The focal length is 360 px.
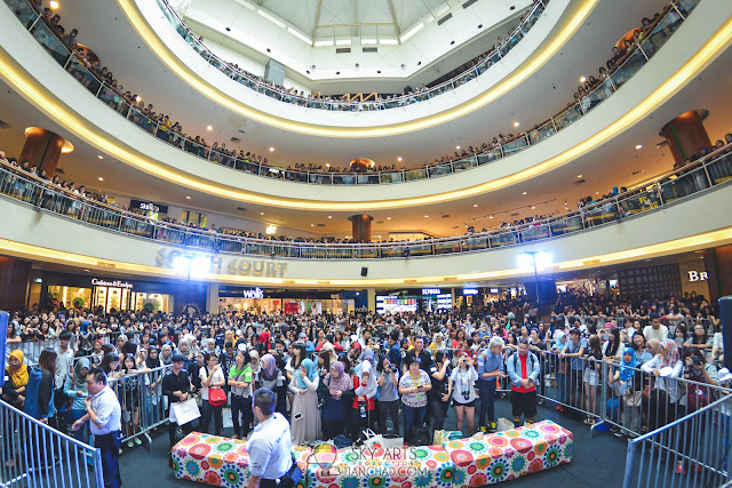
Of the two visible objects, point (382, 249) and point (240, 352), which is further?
point (382, 249)

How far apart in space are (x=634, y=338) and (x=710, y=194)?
6385 mm

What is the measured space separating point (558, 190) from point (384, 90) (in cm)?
1645

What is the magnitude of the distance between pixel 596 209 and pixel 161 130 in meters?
19.5

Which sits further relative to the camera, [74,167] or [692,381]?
[74,167]

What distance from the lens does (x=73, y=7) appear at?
1395 cm

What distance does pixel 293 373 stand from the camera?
6.02 metres

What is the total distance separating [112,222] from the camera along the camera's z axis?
45.2 feet

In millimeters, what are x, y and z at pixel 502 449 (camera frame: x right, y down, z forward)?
(1796, 2705, 4773)

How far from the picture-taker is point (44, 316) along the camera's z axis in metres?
10.8

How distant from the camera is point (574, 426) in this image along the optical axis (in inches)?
251

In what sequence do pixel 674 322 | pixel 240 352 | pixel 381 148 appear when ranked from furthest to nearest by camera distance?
pixel 381 148
pixel 674 322
pixel 240 352

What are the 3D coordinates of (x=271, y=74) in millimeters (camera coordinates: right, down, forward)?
(-6785, -12173, 26125)

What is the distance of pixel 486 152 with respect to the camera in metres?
20.2

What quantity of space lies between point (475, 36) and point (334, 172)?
1309 centimetres

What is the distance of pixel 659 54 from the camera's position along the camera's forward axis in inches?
462

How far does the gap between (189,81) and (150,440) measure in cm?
1731

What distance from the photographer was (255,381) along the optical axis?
20.0 ft

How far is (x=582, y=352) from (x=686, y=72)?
9951mm

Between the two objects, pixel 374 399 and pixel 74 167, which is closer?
pixel 374 399

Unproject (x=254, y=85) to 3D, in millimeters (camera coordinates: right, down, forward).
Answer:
(-6623, -9443, 21578)

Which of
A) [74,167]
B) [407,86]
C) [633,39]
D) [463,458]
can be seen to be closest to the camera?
[463,458]

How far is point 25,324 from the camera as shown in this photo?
10227 mm
